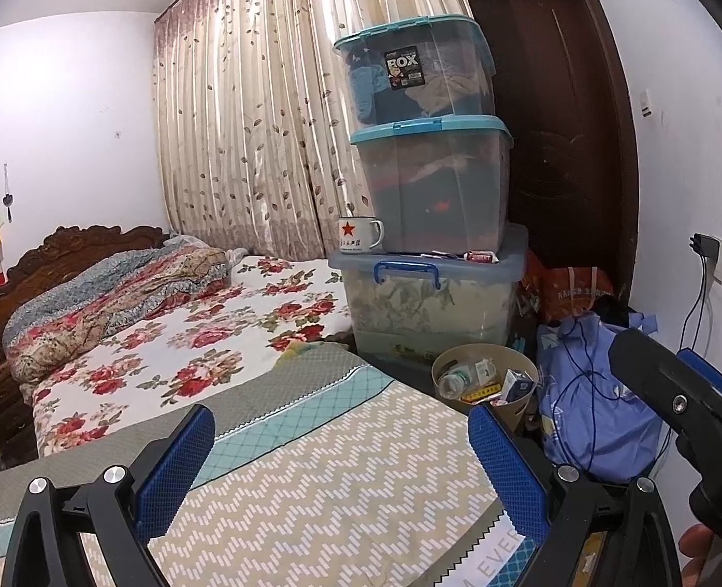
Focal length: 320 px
Give the pixel coordinates of the floral bed.
(185, 337)
Does the photo show an enamel mug? (yes/no)
yes
Checking: how far is the point at (162, 236) from the blue cloth bag seen at (594, 404)? A rough figure will do.
278 cm
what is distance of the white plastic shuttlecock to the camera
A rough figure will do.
can't see any white plastic shuttlecock
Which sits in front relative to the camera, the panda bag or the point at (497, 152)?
not visible
